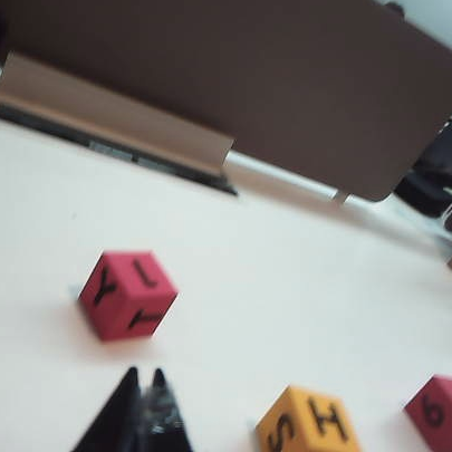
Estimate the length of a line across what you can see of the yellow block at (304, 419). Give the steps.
True size ≈ 6.5 cm
Edges: (262, 419), (348, 419)
Size in the image = 348 − 262 = 86 px
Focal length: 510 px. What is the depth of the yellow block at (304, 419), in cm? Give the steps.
Distance = focal length × true size ÷ size in the image = 510 × 6.5 ÷ 86 = 38.5 cm
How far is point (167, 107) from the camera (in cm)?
82.5
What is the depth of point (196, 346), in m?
0.455
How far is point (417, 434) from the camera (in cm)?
50.3
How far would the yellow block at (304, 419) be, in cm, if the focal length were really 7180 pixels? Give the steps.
Distance = focal length × true size ÷ size in the image = 7180 × 6.5 ÷ 86 = 542.7 cm
